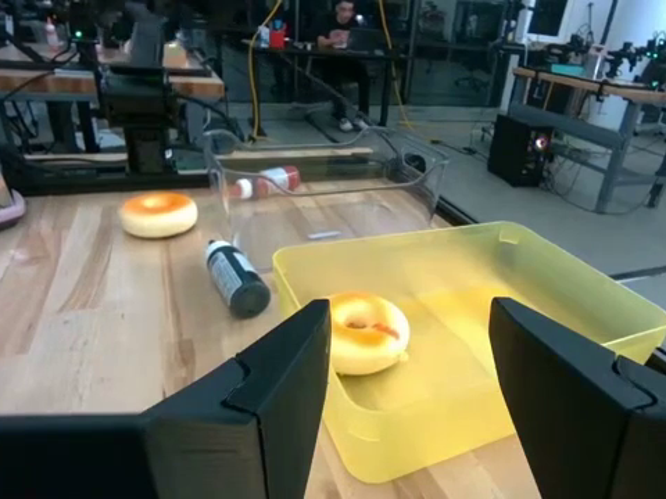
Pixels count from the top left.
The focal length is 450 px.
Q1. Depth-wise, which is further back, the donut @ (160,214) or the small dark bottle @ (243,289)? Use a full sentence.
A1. Of the two, the donut @ (160,214) and the small dark bottle @ (243,289), the farther is the donut.

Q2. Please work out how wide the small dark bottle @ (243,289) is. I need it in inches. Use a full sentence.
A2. The width across the small dark bottle @ (243,289) works out to 1.3 in.

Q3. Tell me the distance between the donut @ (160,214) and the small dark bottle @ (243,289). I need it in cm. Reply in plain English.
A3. Straight-line distance, the donut @ (160,214) to the small dark bottle @ (243,289): 19.4 cm.

